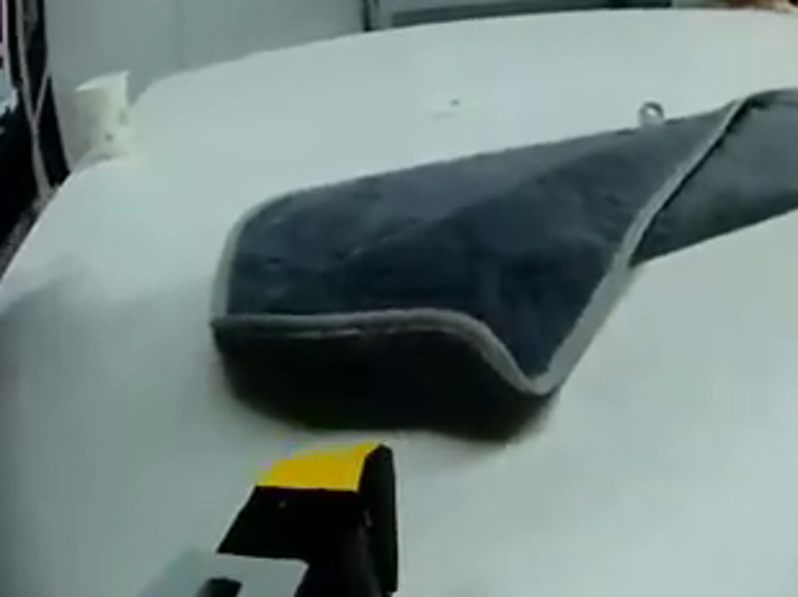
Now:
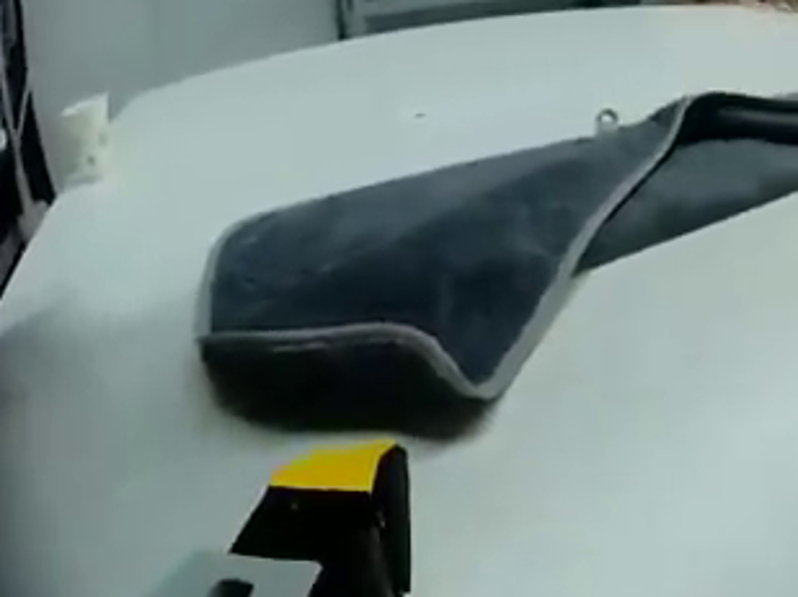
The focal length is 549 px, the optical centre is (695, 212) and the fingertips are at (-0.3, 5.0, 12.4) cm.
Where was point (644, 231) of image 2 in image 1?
[701, 222]
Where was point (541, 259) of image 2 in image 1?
[595, 248]
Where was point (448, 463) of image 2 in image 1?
[498, 463]
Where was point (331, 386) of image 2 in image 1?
[364, 376]
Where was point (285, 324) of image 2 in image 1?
[312, 308]
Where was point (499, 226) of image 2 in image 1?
[548, 213]
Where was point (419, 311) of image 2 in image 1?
[462, 299]
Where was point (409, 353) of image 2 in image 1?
[457, 342]
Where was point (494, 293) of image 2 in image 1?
[542, 283]
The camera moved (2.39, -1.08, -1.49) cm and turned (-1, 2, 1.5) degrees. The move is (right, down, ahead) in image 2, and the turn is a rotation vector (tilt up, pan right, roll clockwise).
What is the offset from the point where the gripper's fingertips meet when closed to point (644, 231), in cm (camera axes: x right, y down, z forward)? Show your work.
In image 1: (701, 222)
Lens distortion: small
With the camera's turn undone = (701, 222) rotated by (1, -2, -1.5) degrees = (682, 213)
Parallax in x = 682 − 644 = 38 px
Pixels from centre = 682 − 695 = -13 px
Depth = (focal length × move right − pixels from centre × move ahead) ÷ parallax = (549 × 2.39 − (-13) × (-1.49)) ÷ 38 = (1312.11 − 19.37) ÷ 38 = 1292.74 ÷ 38 = 34.0 cm
Right of the camera = (x − centre x) × depth ÷ focal length = (644 − 695) × 34.0 ÷ 549 = -3.2 cm
Down from the camera = (y − centre y) × depth ÷ focal length = (231 − 212) × 34.0 ÷ 549 = 1.2 cm
From the fingertips = (right, down, depth) − fingertips = (-3.2, 1.2, 34.0) − (-0.3, 5.0, 12.4) = (-2.9, -3.8, 21.6) cm
Is that point where the fingertips would close? no
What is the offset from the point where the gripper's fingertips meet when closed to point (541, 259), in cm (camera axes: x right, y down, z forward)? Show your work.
In image 1: (595, 248)
Lens distortion: too large to triangulate
Depth by eye ≈ 29.8 cm
Right of the camera ≈ -8.6 cm
Down from the camera ≈ 2.6 cm
From the fingertips = (right, down, depth) − fingertips = (-8.6, 2.6, 29.8) − (-0.3, 5.0, 12.4) = (-8.3, -2.4, 17.4) cm
Is that point where the fingertips would close? no
